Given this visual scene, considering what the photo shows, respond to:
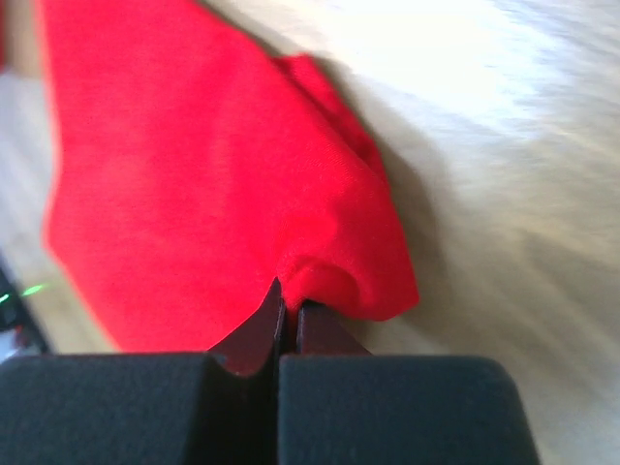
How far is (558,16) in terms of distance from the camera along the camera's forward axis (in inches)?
3.79

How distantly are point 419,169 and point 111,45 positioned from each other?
0.566ft

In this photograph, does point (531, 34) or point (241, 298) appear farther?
point (241, 298)

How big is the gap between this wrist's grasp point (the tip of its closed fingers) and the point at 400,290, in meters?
0.04

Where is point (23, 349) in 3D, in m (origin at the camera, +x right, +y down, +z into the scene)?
(-0.417, 0.166, 0.542)

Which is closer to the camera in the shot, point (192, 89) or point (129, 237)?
point (192, 89)

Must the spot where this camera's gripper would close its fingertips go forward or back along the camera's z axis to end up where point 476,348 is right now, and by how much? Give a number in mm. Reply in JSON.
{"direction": "back", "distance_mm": 18}

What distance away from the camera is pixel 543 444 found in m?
0.12

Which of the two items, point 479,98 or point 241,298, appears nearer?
point 479,98

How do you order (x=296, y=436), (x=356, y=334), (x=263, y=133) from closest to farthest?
(x=296, y=436), (x=263, y=133), (x=356, y=334)

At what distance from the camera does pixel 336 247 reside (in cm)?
11.6

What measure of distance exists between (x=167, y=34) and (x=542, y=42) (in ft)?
0.50

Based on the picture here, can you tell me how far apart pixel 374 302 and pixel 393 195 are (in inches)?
1.61

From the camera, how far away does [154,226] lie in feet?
0.66

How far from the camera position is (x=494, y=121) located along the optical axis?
0.11 m

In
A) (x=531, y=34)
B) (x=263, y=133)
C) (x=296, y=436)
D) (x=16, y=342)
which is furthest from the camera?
(x=16, y=342)

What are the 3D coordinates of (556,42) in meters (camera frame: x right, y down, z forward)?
(0.063, -0.050, 0.098)

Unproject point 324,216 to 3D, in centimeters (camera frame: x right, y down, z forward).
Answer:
(0.4, -0.6, 12.1)

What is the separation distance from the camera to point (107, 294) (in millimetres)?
232

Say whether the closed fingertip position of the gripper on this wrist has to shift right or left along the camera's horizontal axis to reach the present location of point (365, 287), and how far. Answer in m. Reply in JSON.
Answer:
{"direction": "right", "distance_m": 0.022}

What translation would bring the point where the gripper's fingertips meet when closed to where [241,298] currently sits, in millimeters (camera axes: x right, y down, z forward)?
(-26, 9, 23)

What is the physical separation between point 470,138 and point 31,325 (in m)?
0.60

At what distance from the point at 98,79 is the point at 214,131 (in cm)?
9.5

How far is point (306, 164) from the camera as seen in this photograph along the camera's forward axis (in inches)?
5.04

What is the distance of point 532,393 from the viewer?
0.12m

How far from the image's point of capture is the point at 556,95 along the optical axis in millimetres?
100

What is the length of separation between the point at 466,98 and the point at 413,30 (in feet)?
0.09
